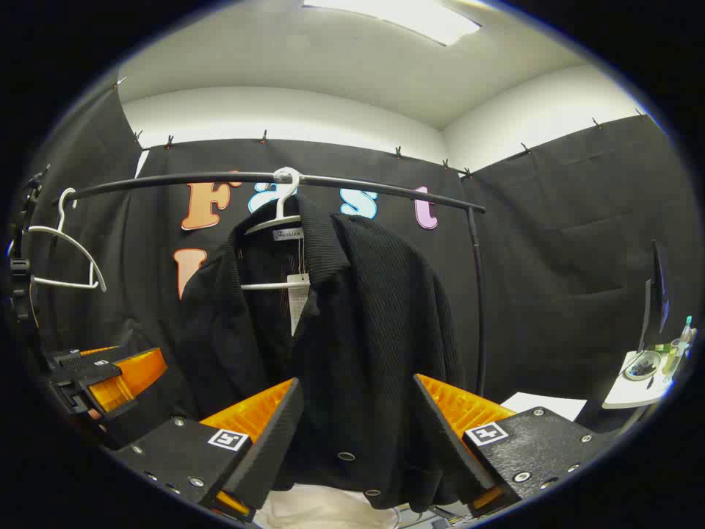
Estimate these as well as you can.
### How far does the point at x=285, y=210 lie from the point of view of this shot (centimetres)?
About 31.5 cm.

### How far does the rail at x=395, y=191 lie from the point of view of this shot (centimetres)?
About 39.6 cm.

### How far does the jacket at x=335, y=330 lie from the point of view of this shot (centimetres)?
About 22.8 cm.

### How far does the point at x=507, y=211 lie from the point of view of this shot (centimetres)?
About 120.6 cm.

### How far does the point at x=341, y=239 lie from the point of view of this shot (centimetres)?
About 25.7 cm.

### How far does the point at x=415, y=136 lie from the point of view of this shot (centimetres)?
About 238.6 cm.

